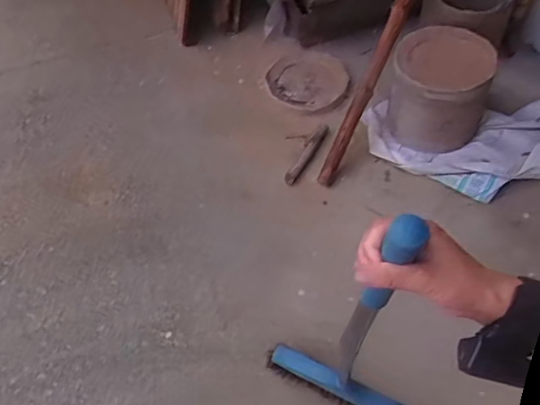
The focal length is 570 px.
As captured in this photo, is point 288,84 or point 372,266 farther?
point 288,84

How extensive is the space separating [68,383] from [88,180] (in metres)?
0.58

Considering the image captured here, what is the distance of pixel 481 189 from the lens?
153.3 centimetres

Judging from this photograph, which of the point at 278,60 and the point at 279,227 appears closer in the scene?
the point at 279,227

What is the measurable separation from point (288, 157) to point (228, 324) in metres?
0.51

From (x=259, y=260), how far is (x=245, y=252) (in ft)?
0.15

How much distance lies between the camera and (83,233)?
5.214 feet

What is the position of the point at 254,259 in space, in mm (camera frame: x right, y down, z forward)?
(-43, 154, 1522)

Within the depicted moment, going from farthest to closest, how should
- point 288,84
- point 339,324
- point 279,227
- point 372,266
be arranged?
point 288,84, point 279,227, point 339,324, point 372,266

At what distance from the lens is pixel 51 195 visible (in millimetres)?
1652

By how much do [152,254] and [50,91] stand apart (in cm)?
70.2

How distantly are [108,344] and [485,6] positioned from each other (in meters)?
1.34

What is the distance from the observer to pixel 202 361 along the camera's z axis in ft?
4.59

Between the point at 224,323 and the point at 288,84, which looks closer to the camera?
the point at 224,323

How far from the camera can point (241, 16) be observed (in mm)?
1789

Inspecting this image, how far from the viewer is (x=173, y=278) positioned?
4.992 ft

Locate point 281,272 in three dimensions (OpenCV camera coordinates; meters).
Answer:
(0.031, 0.186, 1.498)

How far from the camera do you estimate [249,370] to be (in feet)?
4.52

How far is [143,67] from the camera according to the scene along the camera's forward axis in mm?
1888

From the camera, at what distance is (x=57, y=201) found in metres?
1.64

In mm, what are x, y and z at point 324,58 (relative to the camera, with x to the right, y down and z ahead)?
(168, -446, 1760)

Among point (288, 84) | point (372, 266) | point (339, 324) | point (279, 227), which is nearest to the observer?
point (372, 266)

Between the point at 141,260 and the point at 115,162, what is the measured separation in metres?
0.35
